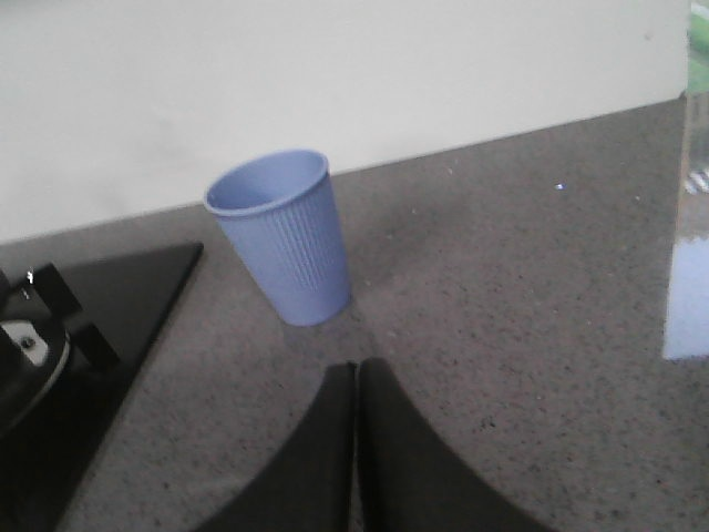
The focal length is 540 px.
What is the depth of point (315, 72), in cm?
52.4
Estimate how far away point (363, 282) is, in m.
0.410
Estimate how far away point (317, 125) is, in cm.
55.5
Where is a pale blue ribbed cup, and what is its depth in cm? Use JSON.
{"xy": [274, 207], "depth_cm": 31.0}
